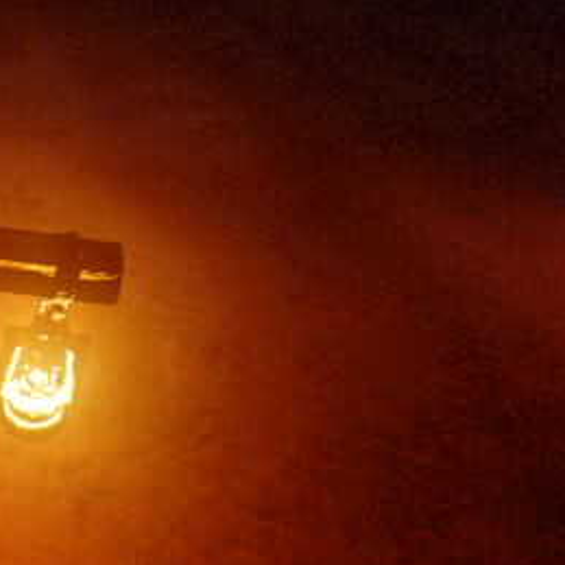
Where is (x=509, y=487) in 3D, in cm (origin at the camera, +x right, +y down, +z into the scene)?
(161, 146, 628)

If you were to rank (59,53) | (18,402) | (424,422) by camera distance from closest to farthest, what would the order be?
(18,402) → (424,422) → (59,53)

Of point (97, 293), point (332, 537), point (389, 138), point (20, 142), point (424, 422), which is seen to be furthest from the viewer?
point (389, 138)

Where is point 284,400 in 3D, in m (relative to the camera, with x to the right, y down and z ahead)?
(-0.04, 0.89, 6.05)

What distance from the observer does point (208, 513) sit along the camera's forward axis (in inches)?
200

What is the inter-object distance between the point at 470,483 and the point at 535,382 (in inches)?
62.3

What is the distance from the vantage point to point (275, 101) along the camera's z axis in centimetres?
1013

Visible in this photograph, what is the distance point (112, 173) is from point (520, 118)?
301 inches

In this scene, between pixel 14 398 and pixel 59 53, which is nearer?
pixel 14 398

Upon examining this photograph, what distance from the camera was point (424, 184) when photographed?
31.4ft

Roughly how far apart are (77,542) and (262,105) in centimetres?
679

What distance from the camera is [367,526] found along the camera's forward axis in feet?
18.1

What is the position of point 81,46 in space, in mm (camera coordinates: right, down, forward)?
(-2890, -3425, 9521)

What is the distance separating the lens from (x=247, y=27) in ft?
39.6

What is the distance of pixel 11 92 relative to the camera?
7979mm

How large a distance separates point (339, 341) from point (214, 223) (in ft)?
5.70

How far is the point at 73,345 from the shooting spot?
6.95 feet

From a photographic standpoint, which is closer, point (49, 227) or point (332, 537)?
point (332, 537)

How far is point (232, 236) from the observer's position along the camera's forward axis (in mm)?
7387

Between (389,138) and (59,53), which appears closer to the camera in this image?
(59,53)

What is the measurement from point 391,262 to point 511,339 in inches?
50.4

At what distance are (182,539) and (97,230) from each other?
302 centimetres

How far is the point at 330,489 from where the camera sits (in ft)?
18.4
